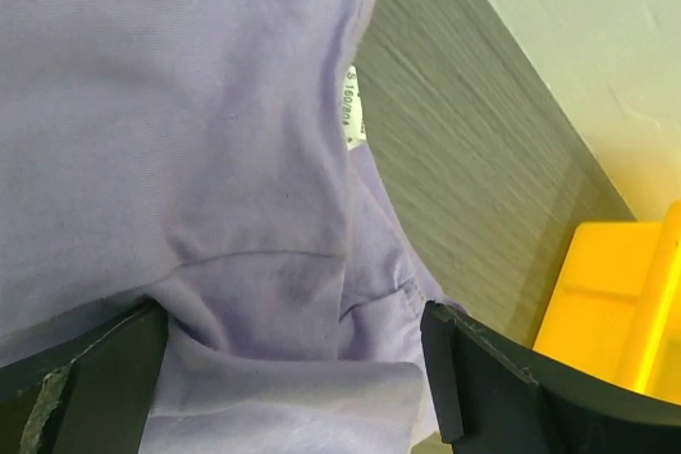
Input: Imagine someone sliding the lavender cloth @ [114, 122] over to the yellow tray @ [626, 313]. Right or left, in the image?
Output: Right.
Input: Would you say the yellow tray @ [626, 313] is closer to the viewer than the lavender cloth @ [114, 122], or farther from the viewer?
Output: Farther.
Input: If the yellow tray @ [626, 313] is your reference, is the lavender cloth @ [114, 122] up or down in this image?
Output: Up.
